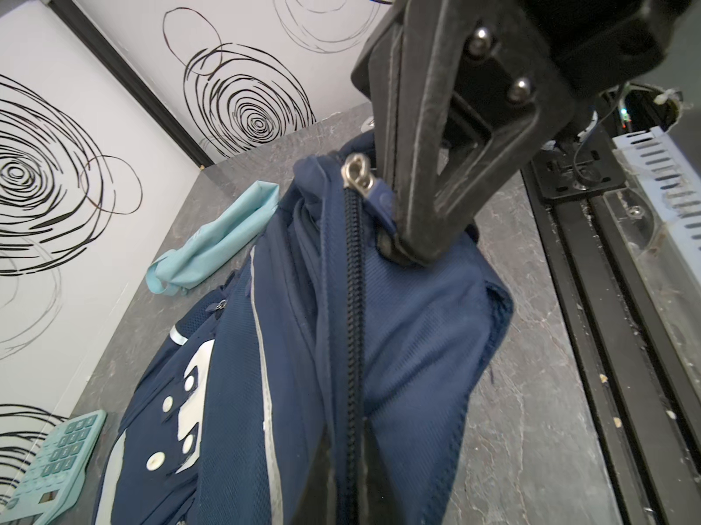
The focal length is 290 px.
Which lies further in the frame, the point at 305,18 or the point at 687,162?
the point at 305,18

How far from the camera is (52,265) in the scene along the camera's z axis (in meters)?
0.52

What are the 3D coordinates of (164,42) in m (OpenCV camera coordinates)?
(-0.394, -0.436, 0.623)

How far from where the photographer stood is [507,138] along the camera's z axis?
10.7 cm

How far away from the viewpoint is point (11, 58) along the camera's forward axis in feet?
1.68

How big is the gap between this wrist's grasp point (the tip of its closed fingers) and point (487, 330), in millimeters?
59

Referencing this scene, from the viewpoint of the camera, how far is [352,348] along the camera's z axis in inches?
3.53

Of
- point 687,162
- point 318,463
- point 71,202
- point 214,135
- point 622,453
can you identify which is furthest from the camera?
point 214,135

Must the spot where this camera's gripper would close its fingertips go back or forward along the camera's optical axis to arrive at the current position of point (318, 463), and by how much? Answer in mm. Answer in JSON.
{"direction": "back", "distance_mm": 21}

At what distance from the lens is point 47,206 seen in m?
0.53

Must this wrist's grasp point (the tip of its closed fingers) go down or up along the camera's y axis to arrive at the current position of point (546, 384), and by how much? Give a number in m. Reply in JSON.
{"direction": "down", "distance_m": 0.041}

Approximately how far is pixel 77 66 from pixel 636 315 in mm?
961

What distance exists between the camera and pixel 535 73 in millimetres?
98

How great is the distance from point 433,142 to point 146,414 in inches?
15.30

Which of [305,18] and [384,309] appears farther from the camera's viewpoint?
[305,18]

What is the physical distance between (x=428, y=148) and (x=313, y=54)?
642 millimetres

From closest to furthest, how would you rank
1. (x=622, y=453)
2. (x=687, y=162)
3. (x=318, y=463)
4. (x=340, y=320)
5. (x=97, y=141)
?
1. (x=318, y=463)
2. (x=340, y=320)
3. (x=622, y=453)
4. (x=687, y=162)
5. (x=97, y=141)

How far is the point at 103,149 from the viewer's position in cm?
62.2

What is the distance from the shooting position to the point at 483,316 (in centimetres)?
10.3

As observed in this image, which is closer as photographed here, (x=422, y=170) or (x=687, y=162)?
(x=422, y=170)

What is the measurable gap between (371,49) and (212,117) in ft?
2.52

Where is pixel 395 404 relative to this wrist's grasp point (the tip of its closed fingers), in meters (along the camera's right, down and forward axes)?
(0.017, -0.010, 0.001)

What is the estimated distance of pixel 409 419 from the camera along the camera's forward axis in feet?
0.30

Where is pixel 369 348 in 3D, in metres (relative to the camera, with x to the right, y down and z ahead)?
(0.006, 0.026, 0.094)

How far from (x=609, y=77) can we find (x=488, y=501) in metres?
0.25

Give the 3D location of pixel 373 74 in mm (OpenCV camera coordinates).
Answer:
(9, -70, 118)

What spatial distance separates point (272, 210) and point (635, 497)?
503 mm
